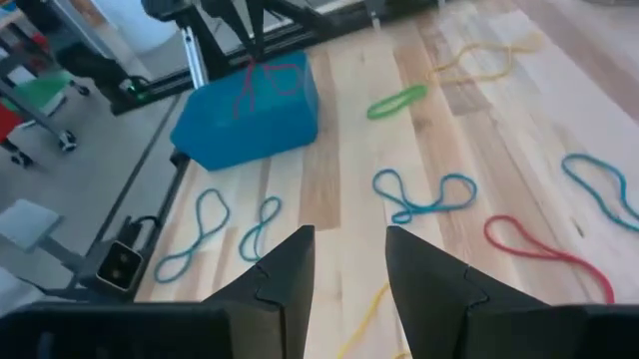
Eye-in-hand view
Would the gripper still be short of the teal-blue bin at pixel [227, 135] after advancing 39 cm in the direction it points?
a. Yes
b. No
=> b.
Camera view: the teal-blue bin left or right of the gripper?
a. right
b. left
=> b.
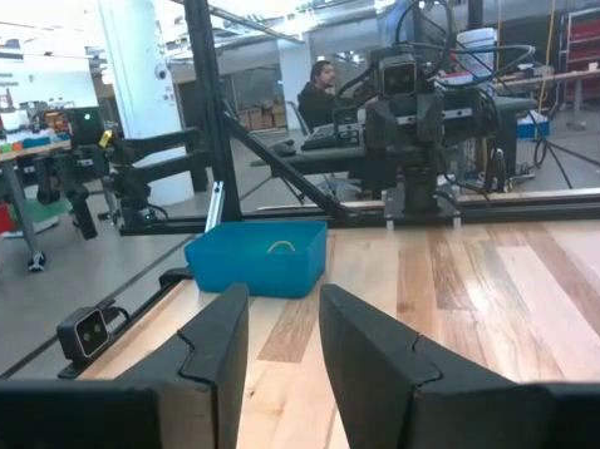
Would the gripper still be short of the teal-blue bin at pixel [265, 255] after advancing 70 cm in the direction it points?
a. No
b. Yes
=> a.
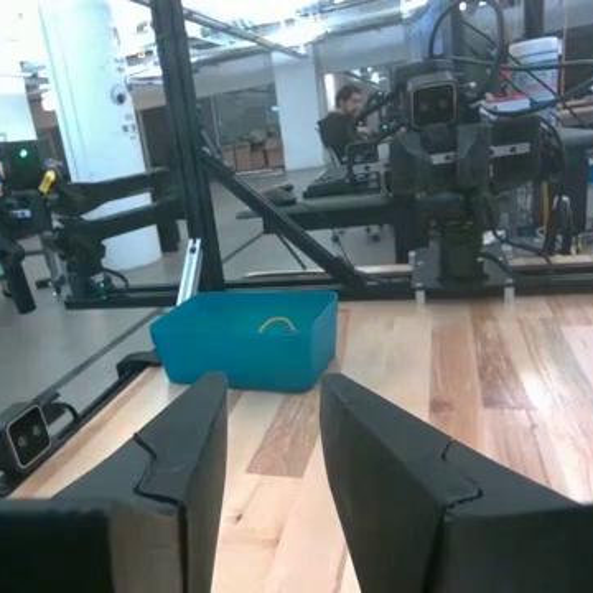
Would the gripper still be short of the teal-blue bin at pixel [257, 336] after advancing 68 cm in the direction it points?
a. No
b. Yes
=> a.
